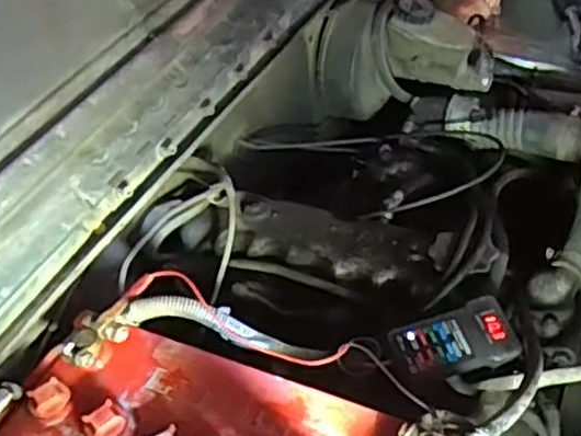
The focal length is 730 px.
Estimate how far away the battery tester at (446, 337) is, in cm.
71.6
